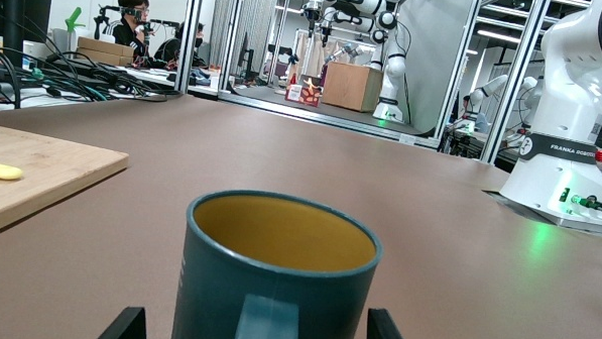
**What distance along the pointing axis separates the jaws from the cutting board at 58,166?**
The cutting board at 58,166 is 232mm ahead.

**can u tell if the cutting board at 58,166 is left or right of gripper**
Looks like left.

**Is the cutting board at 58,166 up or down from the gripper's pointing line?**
Shift up.

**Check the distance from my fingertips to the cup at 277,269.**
The cup at 277,269 is 58mm away.

